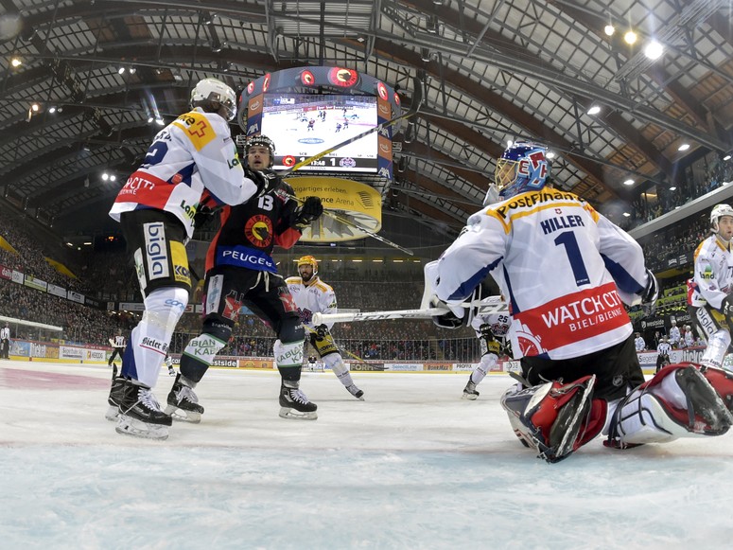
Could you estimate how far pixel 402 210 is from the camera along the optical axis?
3745 cm

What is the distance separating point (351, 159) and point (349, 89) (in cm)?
208

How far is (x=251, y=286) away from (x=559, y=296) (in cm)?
218

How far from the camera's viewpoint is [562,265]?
232cm

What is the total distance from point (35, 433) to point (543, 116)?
21.4 meters

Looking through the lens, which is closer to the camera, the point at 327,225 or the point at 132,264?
the point at 132,264

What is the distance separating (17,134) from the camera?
82.4 feet

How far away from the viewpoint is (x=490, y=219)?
2.37m

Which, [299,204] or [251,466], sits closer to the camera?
[251,466]

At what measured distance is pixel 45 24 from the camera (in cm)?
1898

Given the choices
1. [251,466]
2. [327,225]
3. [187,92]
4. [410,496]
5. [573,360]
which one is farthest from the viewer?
[187,92]

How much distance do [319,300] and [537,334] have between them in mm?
4392

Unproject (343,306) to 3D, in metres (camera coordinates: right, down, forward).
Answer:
(-1.40, 1.90, 34.51)

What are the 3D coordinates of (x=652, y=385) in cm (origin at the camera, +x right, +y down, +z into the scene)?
(101, 39, 204)

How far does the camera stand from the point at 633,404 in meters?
2.13

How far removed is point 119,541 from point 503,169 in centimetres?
217

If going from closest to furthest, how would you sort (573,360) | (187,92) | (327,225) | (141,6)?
(573,360) → (327,225) → (141,6) → (187,92)

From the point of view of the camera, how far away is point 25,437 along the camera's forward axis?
2128 mm

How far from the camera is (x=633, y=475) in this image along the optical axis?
1.74 m

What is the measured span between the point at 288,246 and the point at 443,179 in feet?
89.8

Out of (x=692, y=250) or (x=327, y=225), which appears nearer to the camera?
(x=327, y=225)

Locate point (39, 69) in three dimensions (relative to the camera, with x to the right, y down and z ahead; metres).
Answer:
(-12.74, -7.99, 21.71)

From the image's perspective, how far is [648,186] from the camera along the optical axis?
2368 centimetres
